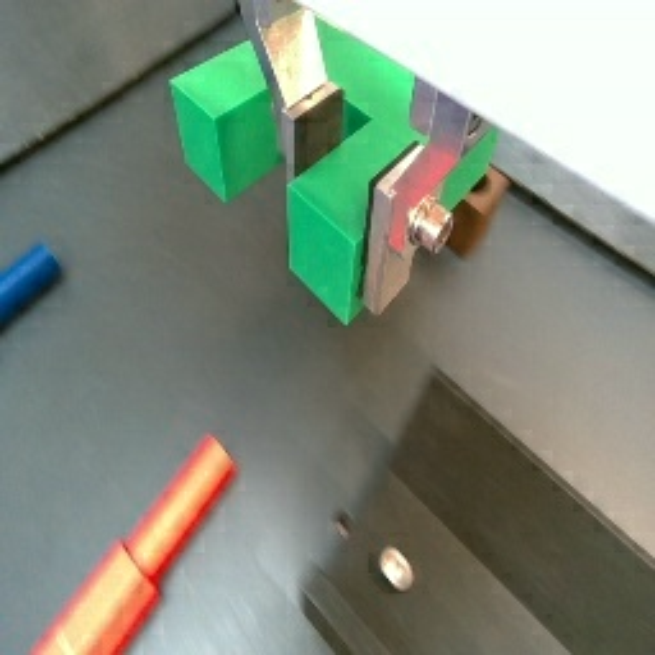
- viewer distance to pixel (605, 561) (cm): 14.4
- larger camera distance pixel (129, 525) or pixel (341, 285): pixel (129, 525)
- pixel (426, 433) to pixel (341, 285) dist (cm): 6.4
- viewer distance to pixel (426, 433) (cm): 17.0
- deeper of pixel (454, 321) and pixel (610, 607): pixel (454, 321)
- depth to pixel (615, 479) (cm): 18.9
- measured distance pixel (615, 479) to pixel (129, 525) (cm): 22.4
